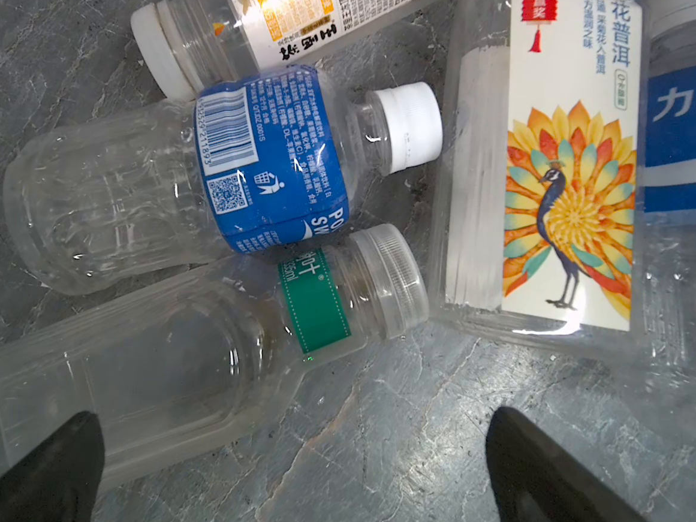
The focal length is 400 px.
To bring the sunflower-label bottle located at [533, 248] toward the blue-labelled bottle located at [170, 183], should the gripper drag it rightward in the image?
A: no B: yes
A
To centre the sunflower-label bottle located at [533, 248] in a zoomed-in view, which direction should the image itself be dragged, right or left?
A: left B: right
A
